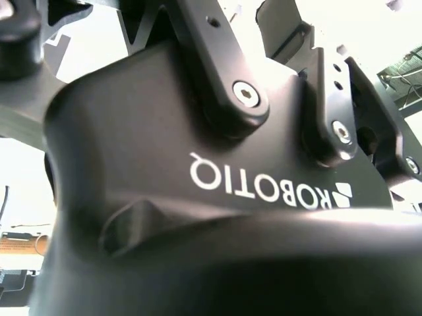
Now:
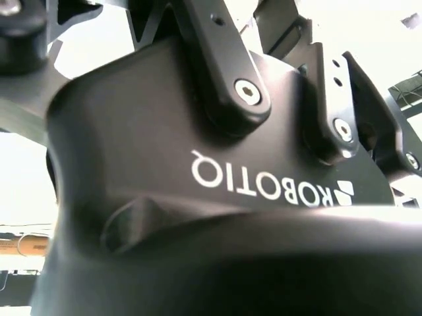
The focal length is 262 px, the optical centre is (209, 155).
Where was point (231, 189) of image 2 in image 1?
moved
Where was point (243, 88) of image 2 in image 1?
moved
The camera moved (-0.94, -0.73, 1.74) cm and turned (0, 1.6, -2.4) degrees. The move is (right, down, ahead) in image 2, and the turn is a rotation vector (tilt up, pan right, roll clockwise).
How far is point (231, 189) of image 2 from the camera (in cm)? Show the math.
Match in image 1: it moved, so can't triangulate
Depth by eye ≈ 6.6 cm
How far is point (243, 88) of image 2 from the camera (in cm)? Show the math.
Match in image 1: it moved, so can't triangulate
Depth by eye ≈ 7.3 cm
